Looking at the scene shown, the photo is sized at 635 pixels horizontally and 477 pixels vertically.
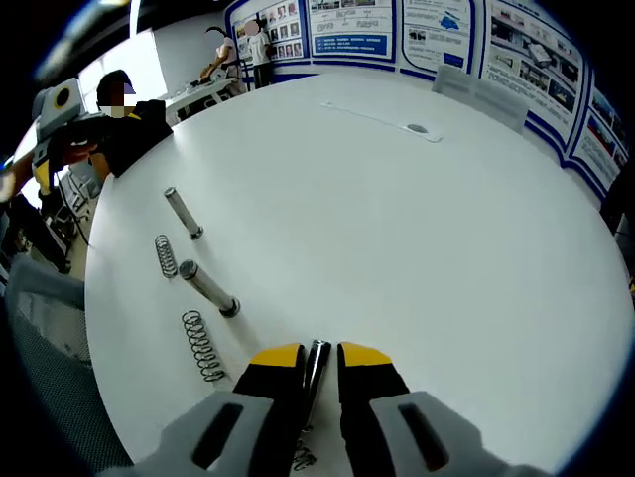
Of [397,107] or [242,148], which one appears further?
[397,107]

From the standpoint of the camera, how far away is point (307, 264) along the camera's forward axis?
0.521ft

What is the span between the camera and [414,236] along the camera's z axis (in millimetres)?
170

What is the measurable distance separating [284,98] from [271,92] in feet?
0.49

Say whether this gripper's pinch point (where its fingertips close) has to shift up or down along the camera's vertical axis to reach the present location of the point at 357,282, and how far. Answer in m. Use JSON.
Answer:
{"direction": "up", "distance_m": 0.036}

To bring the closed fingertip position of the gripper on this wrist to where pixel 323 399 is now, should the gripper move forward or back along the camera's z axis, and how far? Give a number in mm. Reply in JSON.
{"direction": "back", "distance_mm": 25}

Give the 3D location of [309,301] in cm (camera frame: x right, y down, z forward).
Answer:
(-0.8, 3.8, 14.1)

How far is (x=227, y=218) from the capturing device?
7.72 inches

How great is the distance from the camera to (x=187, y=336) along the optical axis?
0.410 feet

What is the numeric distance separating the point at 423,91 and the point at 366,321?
88.0cm

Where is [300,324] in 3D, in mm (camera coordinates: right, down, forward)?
(-14, 52, 131)

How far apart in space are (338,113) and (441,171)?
9.64 inches

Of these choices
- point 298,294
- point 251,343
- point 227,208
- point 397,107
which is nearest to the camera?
point 251,343

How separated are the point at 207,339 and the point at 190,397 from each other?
4.9 cm

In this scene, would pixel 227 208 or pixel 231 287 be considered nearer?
pixel 231 287

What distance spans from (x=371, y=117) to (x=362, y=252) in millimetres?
318

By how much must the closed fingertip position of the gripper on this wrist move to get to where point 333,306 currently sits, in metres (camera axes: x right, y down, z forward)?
(0.004, -0.021, 0.012)

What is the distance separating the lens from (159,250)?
6.55 inches

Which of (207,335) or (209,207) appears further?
(209,207)

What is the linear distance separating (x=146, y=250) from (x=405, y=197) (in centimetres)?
29.3

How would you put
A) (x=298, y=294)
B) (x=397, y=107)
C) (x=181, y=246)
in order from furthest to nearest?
(x=397, y=107) > (x=181, y=246) > (x=298, y=294)

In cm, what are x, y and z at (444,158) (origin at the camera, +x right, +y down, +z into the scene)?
(18.0, -12.9, 25.0)

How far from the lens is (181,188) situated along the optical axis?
0.24 m

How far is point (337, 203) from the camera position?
0.20 m

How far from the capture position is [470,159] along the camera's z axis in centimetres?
25.5

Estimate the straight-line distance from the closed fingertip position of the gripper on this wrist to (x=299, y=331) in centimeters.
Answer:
2.0

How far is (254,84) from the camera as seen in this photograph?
2937mm
